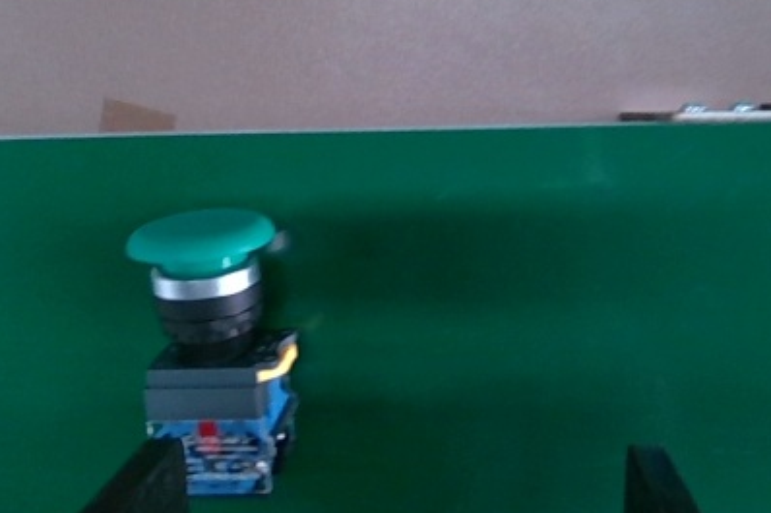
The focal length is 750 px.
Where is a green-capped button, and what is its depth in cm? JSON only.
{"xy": [196, 244], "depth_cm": 20.1}
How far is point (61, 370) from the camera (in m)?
0.230
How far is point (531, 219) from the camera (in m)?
0.222
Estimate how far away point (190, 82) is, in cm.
29.0
